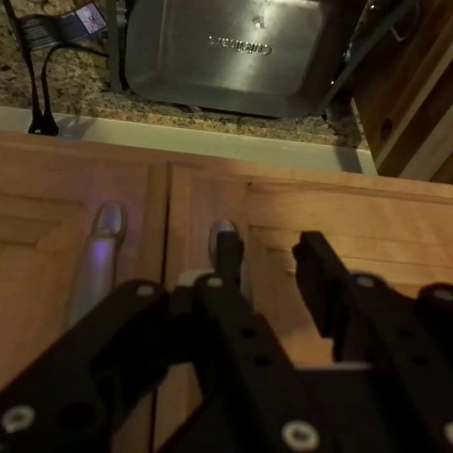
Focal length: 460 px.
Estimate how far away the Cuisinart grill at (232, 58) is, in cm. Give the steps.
Physical span ≈ 33.0 cm
Edge pixels: (109, 58), (362, 58)
Span in pixels = 362 − 109 = 253 px
Distance = focal length × physical span / span in pixels = 460 × 33.0 / 253 = 60.0 cm
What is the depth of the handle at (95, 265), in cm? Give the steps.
Physical span ≈ 1.4 cm
Edge pixels: (80, 262), (115, 270)
Span in pixels = √((115 − 80)² + (270 − 262)²) = 36 px
Distance = focal length × physical span / span in pixels = 460 × 1.4 / 36 = 17.9 cm
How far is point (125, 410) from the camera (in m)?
0.109
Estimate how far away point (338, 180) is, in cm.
26.6
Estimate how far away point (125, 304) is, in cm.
11.5
